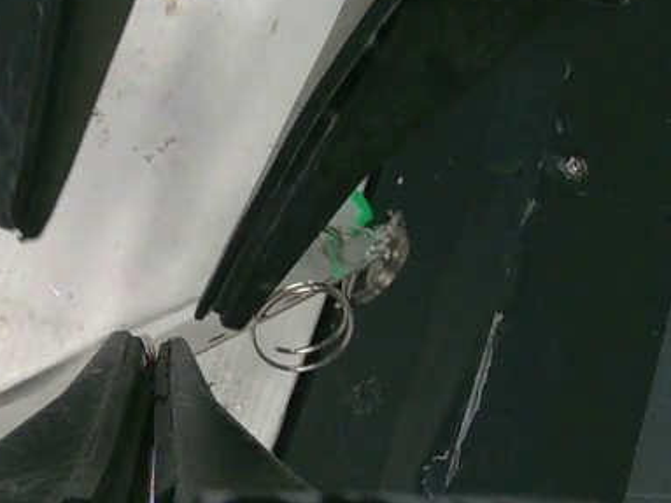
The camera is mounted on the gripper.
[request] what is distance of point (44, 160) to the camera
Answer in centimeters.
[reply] 11.1
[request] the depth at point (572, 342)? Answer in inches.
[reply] 12.8
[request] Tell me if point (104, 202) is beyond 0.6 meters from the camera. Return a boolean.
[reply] False
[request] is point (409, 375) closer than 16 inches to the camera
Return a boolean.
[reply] True
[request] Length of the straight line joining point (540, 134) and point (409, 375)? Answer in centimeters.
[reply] 11.8
